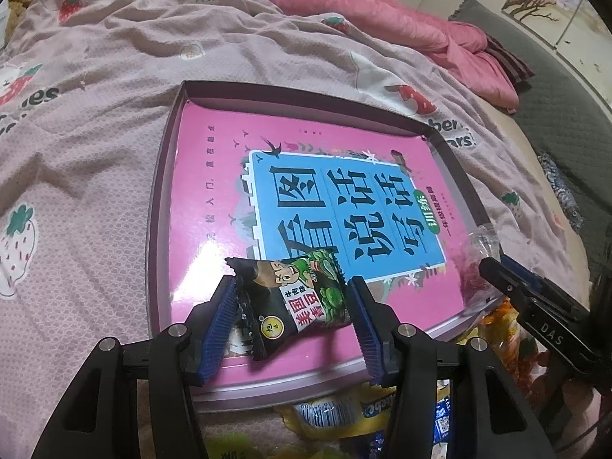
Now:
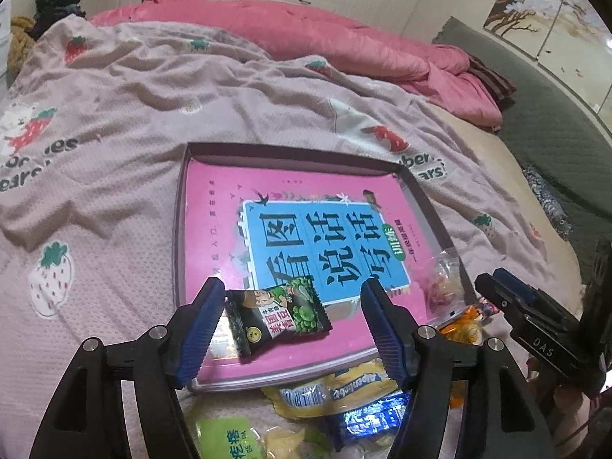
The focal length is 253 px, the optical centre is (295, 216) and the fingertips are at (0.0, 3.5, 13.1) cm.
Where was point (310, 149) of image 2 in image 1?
[332, 96]
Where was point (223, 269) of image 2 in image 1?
[220, 234]
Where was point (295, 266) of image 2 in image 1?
[315, 234]
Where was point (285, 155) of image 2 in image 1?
[302, 102]
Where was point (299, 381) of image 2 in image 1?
[321, 396]
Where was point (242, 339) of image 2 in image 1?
[253, 332]
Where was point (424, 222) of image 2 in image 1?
[457, 193]
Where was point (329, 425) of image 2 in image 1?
[356, 444]
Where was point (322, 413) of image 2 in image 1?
[350, 433]
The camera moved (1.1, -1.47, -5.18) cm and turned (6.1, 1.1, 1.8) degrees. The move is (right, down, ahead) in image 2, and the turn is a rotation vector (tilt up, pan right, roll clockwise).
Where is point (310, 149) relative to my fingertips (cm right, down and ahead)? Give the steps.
Same point in image 1: (332, 96)
Lens distortion: too large to triangulate
Depth ≈ 29.1 cm
Right of the camera ≈ 1.8 cm
Down from the camera ≈ -7.9 cm
Offset = (right, down, depth) - fingertips = (1.8, -7.9, 29.1) - (0.0, 3.5, 13.1) = (1.8, -11.4, 16.0) cm
Between the fingers? no
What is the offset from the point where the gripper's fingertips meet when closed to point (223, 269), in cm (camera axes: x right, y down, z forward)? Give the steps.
Same point in image 1: (220, 234)
Lens distortion: small
Corrected for the turn = (220, 234) rotated by (-6.1, -1.1, -1.8) degrees = (215, 264)
Shift in x = 215 - 223 = -8 px, too small to triangulate
Depth ≈ 19.9 cm
Right of the camera ≈ -5.9 cm
Down from the camera ≈ 4.4 cm
Offset = (right, down, depth) - fingertips = (-5.9, 4.4, 19.9) - (0.0, 3.5, 13.1) = (-5.9, 0.9, 6.8) cm
Between the fingers? no
